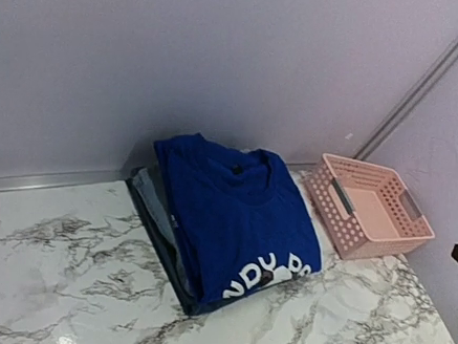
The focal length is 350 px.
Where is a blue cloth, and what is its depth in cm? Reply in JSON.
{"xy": [244, 233], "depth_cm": 45.2}
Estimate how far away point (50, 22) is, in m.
0.298
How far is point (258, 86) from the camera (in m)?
0.518
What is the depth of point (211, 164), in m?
0.476
